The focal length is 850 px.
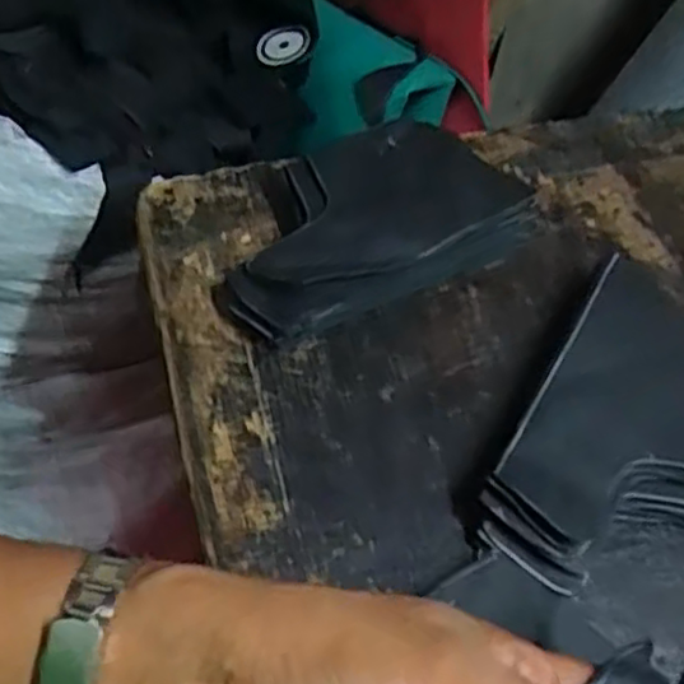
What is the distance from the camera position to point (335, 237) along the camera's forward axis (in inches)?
14.48

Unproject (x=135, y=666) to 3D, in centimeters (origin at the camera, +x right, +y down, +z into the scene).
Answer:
(-5.6, 8.9, 23.3)

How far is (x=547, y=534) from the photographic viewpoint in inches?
12.01

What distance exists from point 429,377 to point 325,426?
52mm

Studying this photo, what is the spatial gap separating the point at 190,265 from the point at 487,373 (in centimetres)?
14.3

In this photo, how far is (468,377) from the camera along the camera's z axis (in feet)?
1.216

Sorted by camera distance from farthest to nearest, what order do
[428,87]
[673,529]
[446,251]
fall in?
[428,87], [446,251], [673,529]

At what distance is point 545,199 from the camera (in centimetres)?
42.8

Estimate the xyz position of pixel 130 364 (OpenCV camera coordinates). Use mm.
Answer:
(-178, 19, 712)

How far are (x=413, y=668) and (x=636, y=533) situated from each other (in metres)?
0.155

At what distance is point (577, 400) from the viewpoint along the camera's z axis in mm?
339

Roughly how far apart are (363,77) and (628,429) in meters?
0.339

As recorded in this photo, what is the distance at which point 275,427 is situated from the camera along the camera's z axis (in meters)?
0.349

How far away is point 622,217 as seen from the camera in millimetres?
431

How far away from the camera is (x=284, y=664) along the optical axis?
0.222 meters

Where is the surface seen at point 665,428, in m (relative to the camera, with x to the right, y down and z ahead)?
(0.128, 0.034, 0.337)

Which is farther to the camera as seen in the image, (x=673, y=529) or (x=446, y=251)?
(x=446, y=251)

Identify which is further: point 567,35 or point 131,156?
point 567,35

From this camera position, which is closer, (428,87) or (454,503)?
(454,503)

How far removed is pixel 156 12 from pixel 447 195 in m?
0.305

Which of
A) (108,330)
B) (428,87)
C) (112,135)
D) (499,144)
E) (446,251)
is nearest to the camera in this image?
(446,251)

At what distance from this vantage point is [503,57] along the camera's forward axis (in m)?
0.679

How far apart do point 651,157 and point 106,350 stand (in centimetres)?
43.4
